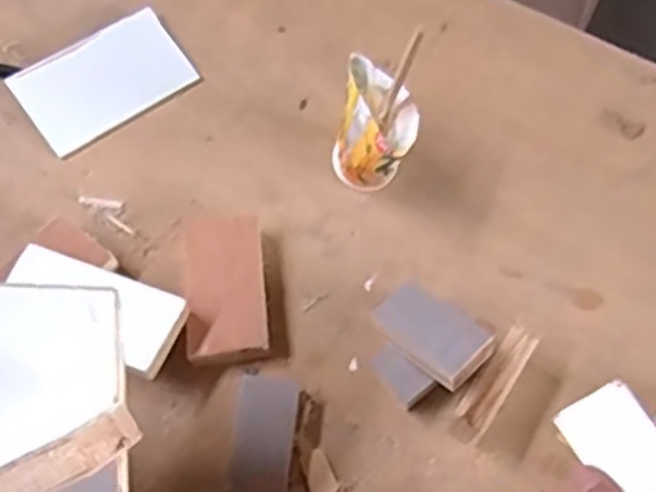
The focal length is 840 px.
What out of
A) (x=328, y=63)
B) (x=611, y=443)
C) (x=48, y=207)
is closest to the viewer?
(x=611, y=443)

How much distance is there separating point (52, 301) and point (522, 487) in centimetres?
25.7

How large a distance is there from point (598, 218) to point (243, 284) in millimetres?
219

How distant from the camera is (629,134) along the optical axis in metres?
0.534

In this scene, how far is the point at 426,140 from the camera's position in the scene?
527 millimetres

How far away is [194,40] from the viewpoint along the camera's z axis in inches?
21.79

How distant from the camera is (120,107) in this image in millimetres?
528

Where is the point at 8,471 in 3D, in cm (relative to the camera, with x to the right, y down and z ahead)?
(-11.6, 8.2, 30.8)

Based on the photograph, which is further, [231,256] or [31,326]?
[231,256]

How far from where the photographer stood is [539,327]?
478 mm

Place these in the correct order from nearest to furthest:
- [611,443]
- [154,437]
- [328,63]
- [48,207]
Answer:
[611,443]
[154,437]
[48,207]
[328,63]

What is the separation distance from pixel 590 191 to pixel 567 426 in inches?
6.63

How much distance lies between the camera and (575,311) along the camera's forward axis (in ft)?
1.587

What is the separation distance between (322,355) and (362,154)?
0.115 meters

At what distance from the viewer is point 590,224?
508mm

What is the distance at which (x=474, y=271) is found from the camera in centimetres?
49.1

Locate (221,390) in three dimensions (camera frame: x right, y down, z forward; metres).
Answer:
(-0.058, 0.078, 0.457)

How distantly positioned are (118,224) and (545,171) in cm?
26.3

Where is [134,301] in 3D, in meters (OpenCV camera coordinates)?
(-0.100, 0.029, 0.440)

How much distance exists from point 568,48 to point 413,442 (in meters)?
0.289

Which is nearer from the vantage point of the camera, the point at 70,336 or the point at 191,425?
the point at 70,336

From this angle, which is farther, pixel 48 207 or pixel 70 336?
pixel 48 207

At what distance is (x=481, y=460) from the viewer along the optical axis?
1.462ft
